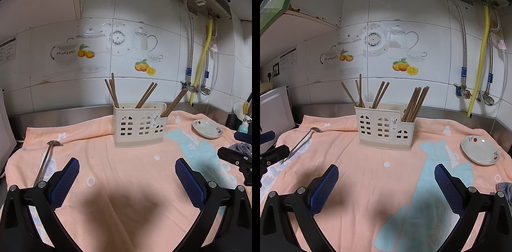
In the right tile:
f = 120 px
The distance from the camera to the chopsticks seen at [415, 105] comes out to 29.4 centimetres.
Looking through the camera, the spoon seen at [316, 129] is about 45.8 centimetres away.
Taking depth into account, the chopsticks seen at [415, 105] and pixel [360, 224] are 30.4 centimetres apart.
The front-to-back separation from pixel [360, 224] back to pixel [312, 69] is 27.4 centimetres.
The z-distance from the camera to pixel [355, 158] is 36.2 centimetres.
Looking through the camera, pixel [431, 75] is about 41.4 centimetres away.
